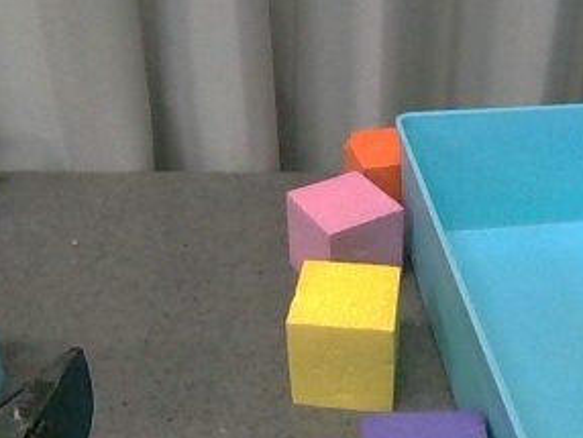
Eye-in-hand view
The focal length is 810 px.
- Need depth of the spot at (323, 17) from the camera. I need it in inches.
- roughly 27 in
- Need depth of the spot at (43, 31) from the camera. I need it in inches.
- roughly 26 in
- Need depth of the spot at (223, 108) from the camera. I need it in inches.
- roughly 28 in
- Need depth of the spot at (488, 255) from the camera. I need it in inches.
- roughly 23 in
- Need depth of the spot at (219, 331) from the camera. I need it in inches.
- roughly 21 in
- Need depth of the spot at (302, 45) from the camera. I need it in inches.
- roughly 28 in
